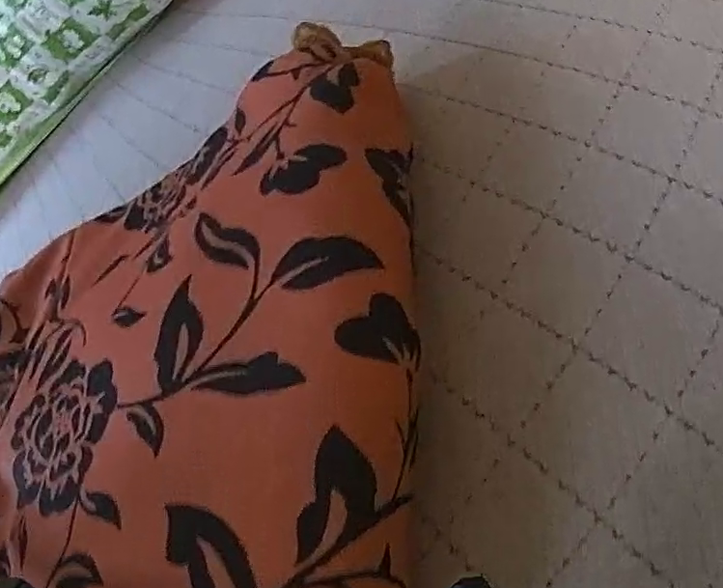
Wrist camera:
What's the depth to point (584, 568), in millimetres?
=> 138 mm
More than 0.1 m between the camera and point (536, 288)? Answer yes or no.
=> yes
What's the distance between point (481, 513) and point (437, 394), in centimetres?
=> 4.3 cm
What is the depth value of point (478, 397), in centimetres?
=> 18.3 cm
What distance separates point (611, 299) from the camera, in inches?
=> 6.8 in
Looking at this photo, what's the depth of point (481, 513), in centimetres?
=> 16.2 cm
